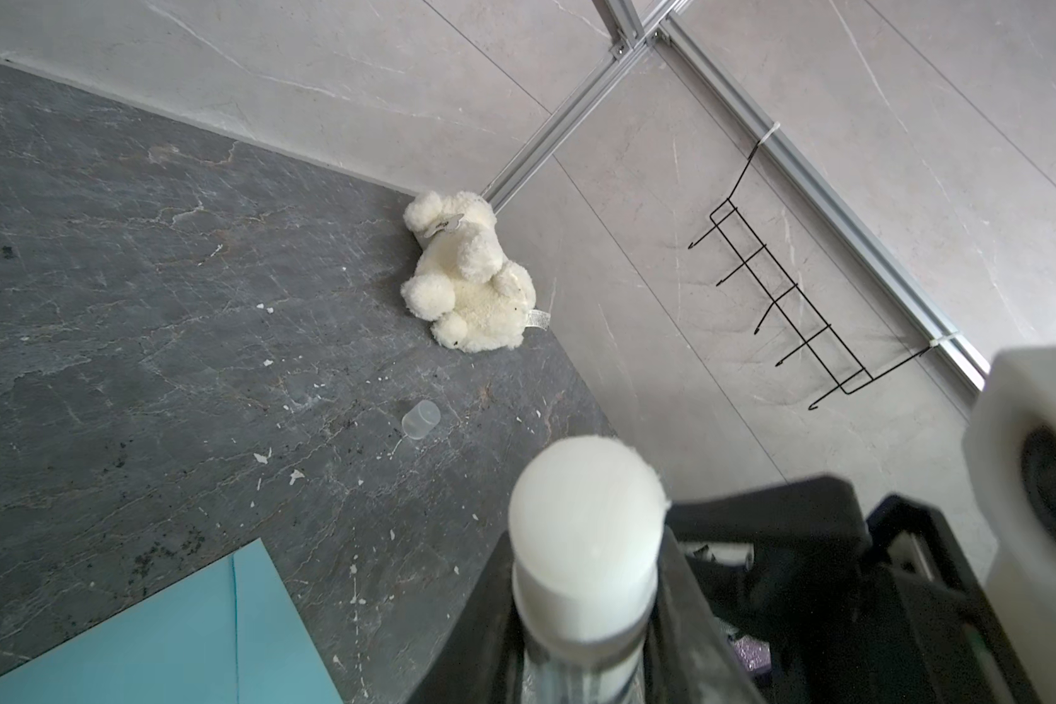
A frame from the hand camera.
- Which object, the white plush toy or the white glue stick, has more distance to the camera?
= white plush toy
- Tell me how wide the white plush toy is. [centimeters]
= 13.3
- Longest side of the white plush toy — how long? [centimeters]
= 20.7
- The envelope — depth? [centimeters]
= 21.7
